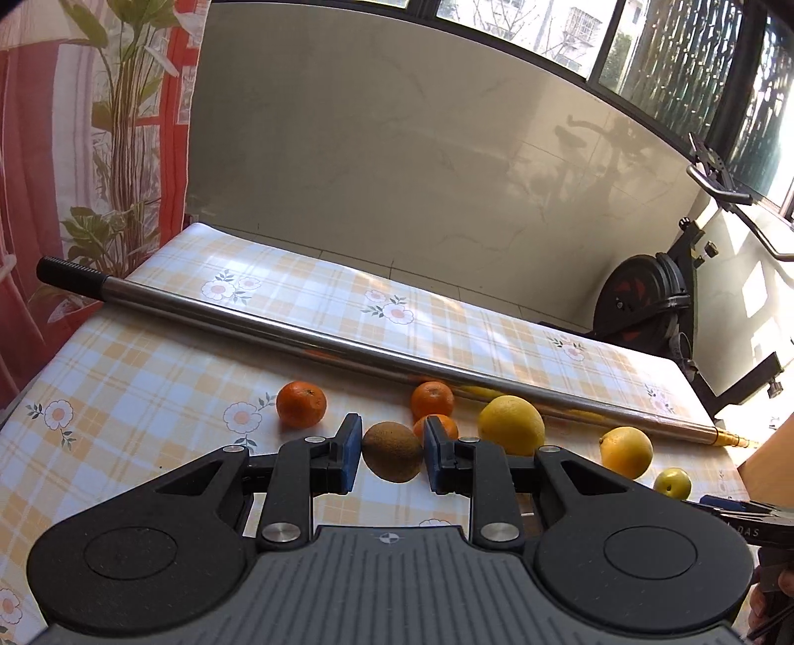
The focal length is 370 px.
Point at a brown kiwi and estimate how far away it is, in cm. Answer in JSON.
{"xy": [392, 450], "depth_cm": 13.3}
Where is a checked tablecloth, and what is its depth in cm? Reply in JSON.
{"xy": [124, 397], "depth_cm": 24.9}
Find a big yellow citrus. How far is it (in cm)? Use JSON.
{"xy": [511, 424], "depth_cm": 29.2}
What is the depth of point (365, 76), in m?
1.09
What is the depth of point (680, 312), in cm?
96.4
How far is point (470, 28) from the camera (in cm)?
103.6
